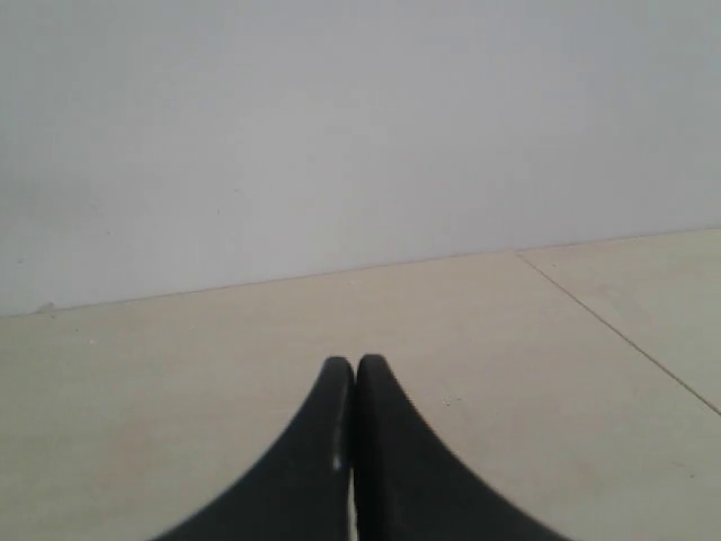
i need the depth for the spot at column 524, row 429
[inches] 17.1 in
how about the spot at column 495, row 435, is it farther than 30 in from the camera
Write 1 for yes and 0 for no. 0
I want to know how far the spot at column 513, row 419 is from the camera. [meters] 0.445 m
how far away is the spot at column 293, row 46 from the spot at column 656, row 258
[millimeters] 520 mm
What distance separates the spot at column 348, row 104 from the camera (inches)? 24.6 in
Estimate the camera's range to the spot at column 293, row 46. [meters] 0.586 m
